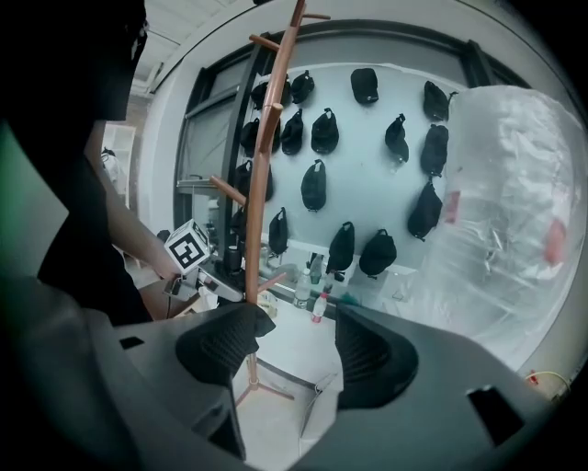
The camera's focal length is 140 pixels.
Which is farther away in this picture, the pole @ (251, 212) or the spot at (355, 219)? spot at (355, 219)
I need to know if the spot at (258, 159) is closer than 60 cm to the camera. Yes
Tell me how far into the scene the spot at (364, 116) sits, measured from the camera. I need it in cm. 56.7
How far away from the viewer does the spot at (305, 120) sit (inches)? 27.4
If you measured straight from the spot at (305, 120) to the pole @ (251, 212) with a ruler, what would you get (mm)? 793
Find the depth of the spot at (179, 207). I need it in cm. 130.5
